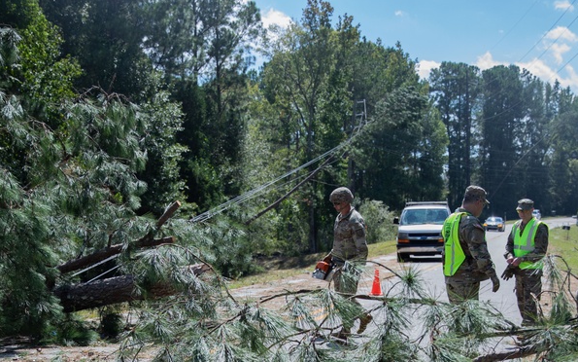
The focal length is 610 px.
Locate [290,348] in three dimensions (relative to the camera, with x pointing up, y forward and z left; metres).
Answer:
(-1.02, 3.72, -0.01)

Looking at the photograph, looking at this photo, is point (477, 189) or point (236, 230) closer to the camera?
point (477, 189)

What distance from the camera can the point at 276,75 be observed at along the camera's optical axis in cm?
4065

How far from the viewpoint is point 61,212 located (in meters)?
8.67

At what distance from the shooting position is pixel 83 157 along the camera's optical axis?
8979 millimetres

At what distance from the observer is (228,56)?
34653 mm

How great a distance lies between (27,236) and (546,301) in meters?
6.50

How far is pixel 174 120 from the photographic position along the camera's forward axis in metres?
24.9

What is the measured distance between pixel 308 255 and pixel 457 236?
33.0 m

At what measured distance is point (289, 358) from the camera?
3.62 meters

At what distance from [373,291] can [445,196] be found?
192ft

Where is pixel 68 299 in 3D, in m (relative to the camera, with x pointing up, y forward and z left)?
(-1.66, 8.58, 3.10)

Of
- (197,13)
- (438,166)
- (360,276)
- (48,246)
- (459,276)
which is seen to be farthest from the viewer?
(438,166)

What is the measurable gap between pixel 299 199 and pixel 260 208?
9.75 m

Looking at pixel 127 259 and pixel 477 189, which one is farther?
pixel 127 259

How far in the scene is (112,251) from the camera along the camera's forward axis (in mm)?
8628

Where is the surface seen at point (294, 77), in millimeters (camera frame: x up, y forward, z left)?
(7004, 41338, -395)

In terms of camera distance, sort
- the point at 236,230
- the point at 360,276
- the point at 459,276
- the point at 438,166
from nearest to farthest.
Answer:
1. the point at 360,276
2. the point at 459,276
3. the point at 236,230
4. the point at 438,166

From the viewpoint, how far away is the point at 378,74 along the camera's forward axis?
50.5m

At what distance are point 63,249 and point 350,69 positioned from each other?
36.3 m

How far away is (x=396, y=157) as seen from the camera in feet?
182

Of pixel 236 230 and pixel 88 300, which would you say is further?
pixel 236 230

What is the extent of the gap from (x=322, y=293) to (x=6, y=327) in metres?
5.23
